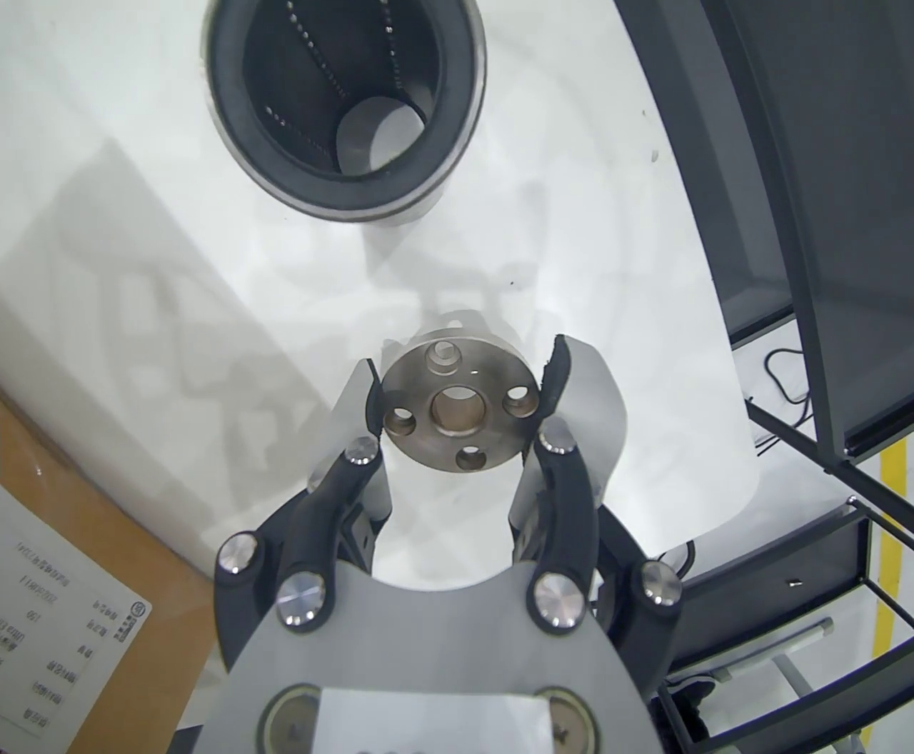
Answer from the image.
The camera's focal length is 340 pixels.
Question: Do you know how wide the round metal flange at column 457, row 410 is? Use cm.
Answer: 5 centimetres

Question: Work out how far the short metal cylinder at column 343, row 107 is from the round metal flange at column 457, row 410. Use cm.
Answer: 11 centimetres

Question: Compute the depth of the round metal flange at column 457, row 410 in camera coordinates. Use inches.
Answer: 5 inches

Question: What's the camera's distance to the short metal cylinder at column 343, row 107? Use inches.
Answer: 4 inches

